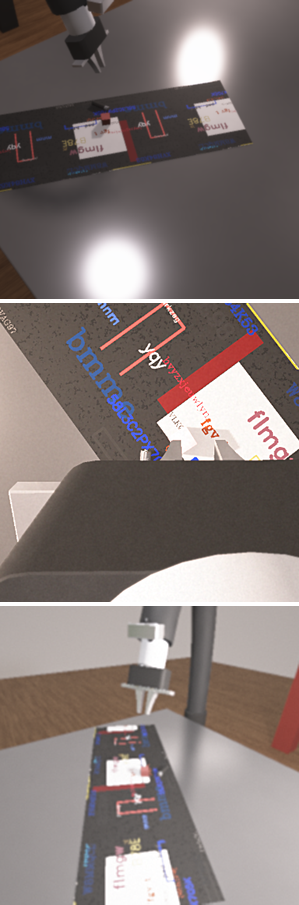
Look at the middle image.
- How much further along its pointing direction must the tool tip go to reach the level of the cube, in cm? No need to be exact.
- 14 centimetres ahead.
